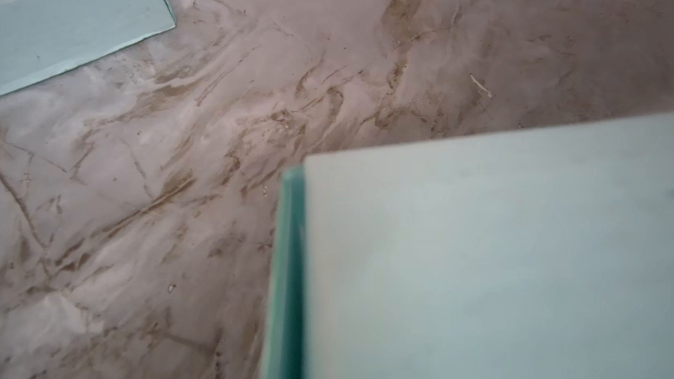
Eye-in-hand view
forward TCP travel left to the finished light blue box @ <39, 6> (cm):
11.9
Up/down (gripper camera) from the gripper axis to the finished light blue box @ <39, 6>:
up
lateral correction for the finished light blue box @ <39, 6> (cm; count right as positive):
-15.0
